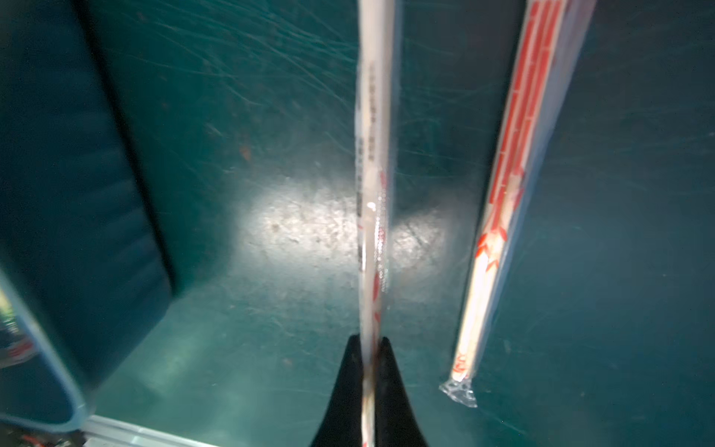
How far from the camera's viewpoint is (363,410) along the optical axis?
77 millimetres

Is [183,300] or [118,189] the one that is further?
[183,300]

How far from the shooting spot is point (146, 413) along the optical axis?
249 mm

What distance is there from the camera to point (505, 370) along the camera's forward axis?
0.148 meters

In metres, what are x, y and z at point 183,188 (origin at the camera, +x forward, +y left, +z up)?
(0.138, 0.095, 0.014)

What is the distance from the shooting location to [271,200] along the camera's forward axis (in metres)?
0.131

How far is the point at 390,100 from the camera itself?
0.341 ft

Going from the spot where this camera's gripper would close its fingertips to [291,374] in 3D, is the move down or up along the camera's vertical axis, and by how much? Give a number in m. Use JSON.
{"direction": "down", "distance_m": 0.058}

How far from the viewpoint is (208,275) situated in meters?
0.160

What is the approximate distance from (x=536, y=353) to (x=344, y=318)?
0.109 metres

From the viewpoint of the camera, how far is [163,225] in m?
0.150

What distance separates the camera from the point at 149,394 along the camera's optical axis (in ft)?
0.767

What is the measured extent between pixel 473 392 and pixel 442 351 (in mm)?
38

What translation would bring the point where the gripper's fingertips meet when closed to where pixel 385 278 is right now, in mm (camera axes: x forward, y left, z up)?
(42, -16, 19)

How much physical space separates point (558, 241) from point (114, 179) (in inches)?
8.42

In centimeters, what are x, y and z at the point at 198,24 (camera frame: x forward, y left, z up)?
(10.5, 6.6, 7.5)

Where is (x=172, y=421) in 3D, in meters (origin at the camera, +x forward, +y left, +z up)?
(0.246, 0.181, -0.188)

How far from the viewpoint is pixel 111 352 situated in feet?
0.403

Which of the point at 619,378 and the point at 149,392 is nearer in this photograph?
the point at 619,378

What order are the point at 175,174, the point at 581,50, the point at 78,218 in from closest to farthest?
the point at 581,50
the point at 78,218
the point at 175,174

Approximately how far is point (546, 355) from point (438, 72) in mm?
150

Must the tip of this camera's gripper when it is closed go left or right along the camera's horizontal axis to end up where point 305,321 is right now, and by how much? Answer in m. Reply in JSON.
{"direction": "left", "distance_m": 0.033}

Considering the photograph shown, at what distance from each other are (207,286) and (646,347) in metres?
0.247

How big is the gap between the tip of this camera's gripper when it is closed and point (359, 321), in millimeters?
59

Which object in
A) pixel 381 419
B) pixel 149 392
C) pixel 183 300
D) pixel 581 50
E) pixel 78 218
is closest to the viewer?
pixel 381 419

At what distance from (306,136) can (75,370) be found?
0.449 ft

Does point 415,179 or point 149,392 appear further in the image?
point 149,392
